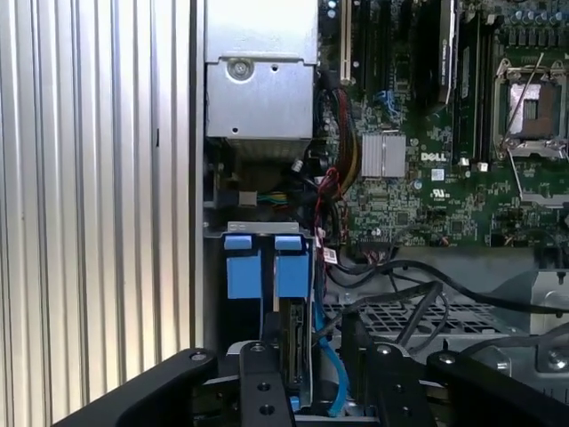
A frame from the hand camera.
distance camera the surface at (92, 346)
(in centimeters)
36.4 centimeters
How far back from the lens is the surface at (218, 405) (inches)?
4.2 inches
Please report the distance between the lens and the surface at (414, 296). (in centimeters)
35.0 centimeters
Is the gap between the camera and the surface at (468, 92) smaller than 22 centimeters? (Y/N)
N
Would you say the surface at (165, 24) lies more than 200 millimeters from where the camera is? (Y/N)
Y
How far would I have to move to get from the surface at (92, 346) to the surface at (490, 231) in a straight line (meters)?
0.435 meters
